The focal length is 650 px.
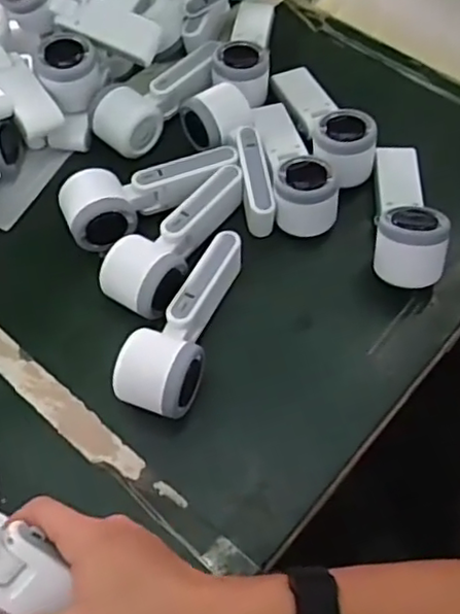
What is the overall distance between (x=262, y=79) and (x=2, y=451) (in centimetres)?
43.8

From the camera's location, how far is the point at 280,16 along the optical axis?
0.74m

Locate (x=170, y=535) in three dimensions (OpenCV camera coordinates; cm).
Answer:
(-4.3, 16.3, 47.2)

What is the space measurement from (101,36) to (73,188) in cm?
16.5

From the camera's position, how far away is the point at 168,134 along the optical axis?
659mm

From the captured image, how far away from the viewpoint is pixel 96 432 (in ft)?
1.68

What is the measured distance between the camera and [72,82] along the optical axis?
2.059 ft

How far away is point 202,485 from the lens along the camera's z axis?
1.595 feet

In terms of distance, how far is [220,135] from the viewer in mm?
621

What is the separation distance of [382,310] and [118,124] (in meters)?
0.30

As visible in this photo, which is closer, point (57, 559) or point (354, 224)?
point (57, 559)

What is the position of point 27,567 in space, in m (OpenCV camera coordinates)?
(-0.110, 0.141, 0.361)

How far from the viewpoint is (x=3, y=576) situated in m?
0.36

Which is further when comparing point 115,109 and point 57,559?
point 115,109

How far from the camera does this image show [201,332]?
545mm

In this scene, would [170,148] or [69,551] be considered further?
[170,148]

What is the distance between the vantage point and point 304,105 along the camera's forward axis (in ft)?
2.16

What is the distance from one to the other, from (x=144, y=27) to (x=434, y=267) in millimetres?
357

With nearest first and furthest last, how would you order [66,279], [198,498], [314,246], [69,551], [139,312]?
[69,551] → [198,498] → [139,312] → [314,246] → [66,279]

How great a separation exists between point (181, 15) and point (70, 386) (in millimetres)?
423

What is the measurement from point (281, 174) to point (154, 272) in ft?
0.48

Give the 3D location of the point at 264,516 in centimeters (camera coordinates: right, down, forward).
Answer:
(2.5, 15.0, 47.1)

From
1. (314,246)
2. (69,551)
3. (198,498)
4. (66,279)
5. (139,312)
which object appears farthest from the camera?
(66,279)
